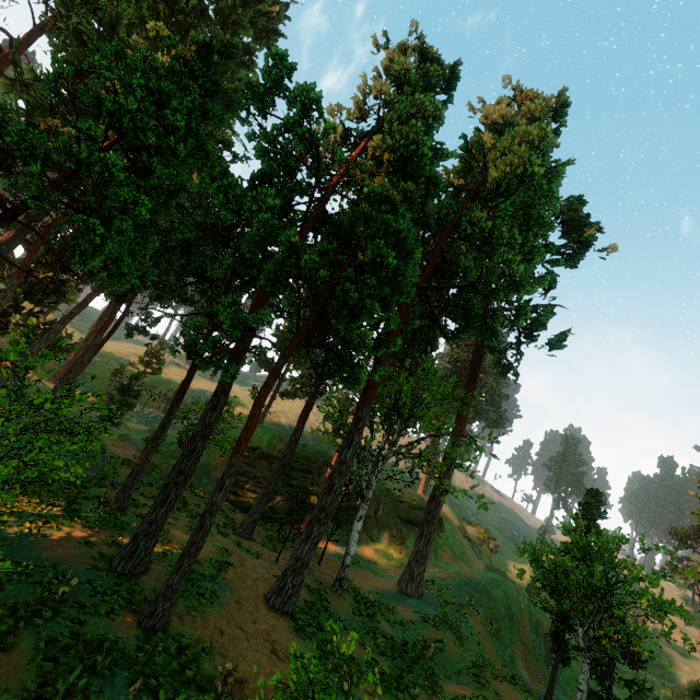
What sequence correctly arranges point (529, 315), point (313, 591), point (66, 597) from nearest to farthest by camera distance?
point (66, 597) < point (313, 591) < point (529, 315)

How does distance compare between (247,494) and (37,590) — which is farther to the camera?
(247,494)

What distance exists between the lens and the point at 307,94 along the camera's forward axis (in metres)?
17.0

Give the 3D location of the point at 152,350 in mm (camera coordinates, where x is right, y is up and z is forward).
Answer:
(-30177, -84, 53500)

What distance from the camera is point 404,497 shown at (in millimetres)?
46781

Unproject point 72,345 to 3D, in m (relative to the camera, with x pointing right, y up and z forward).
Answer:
(-35.65, 0.63, 45.00)

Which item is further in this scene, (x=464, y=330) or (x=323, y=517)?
(x=464, y=330)

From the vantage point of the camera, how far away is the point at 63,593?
11570 millimetres

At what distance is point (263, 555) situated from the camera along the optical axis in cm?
2323

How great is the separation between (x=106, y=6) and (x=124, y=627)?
52.6m

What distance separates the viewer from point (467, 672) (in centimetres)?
1998

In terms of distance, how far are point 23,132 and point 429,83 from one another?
80.8 feet

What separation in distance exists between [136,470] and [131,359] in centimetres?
5442

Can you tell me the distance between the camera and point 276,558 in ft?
78.7

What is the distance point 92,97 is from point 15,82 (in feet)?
118

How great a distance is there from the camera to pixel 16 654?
898 centimetres

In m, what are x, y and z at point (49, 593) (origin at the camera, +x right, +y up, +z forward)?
(-9.82, -7.96, 11.45)

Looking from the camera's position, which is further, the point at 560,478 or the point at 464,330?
the point at 560,478

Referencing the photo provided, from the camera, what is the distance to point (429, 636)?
22.5 meters

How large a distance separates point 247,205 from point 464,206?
57.6 ft

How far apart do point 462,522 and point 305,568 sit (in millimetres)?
46944

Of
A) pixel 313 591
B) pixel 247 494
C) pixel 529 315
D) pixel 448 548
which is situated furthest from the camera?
pixel 448 548

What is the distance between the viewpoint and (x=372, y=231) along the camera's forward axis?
1703cm
